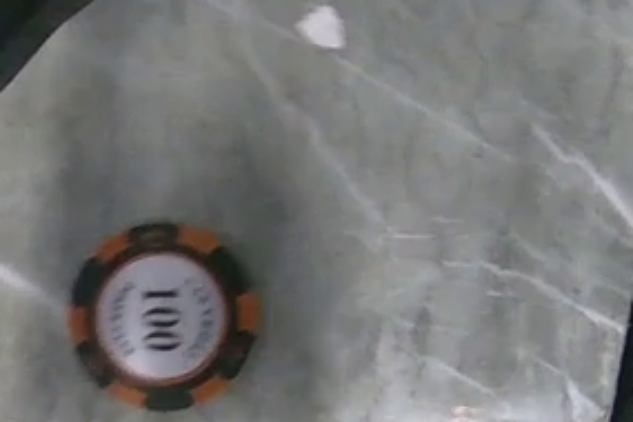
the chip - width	0.040 m
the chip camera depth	0.205 m
